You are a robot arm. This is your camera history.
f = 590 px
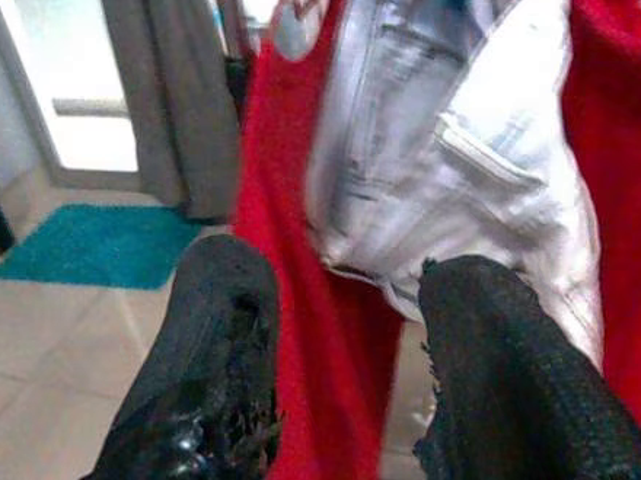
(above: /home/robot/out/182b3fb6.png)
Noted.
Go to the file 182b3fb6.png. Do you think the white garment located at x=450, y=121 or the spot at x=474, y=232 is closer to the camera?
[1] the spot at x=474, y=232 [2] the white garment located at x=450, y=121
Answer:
2
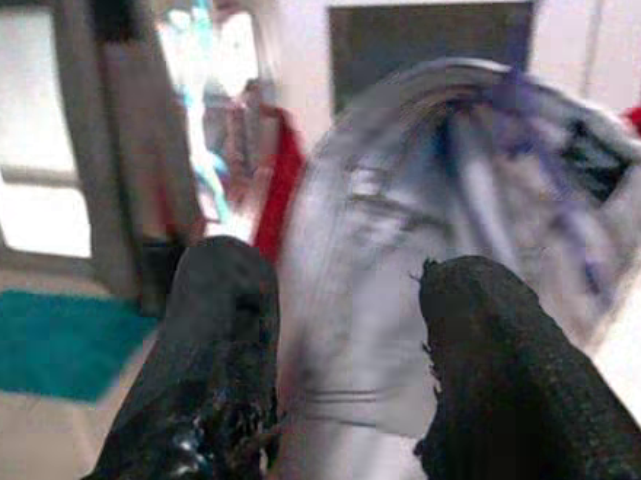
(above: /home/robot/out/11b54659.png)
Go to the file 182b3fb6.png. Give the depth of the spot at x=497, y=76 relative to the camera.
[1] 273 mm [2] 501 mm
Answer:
1
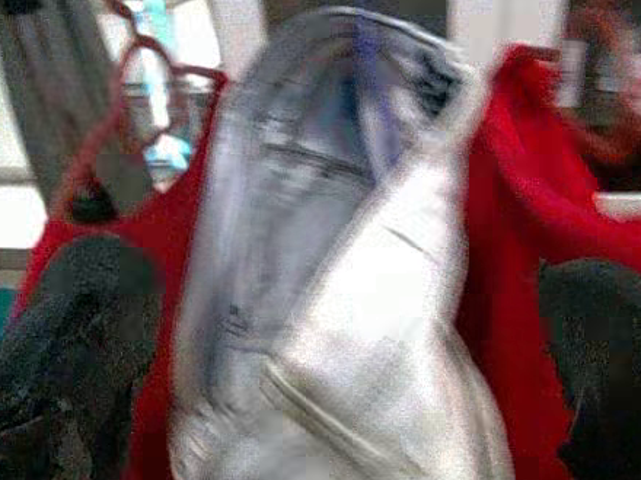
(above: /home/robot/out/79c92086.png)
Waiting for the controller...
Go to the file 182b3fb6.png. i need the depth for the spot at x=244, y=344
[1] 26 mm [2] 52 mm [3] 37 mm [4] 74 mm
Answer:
4
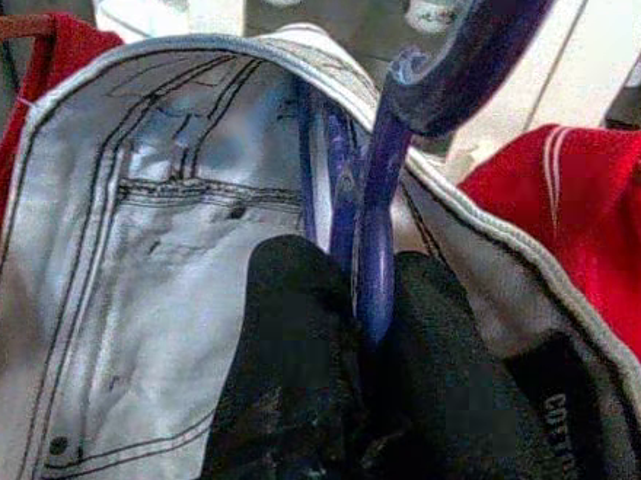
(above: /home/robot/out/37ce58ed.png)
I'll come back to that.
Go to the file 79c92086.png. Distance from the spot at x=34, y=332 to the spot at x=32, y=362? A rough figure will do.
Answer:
5 mm
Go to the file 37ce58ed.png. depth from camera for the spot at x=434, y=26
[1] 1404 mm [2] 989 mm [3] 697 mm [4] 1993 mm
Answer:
3
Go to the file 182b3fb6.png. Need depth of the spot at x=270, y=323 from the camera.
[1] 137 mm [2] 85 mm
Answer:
2
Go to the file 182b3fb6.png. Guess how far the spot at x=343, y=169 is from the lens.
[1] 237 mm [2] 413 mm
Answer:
2
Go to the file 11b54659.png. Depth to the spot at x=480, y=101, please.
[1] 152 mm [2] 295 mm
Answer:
2
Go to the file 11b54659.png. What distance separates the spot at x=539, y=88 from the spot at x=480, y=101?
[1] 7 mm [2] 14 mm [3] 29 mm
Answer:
3
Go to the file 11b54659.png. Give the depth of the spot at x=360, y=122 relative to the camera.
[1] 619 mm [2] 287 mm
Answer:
2
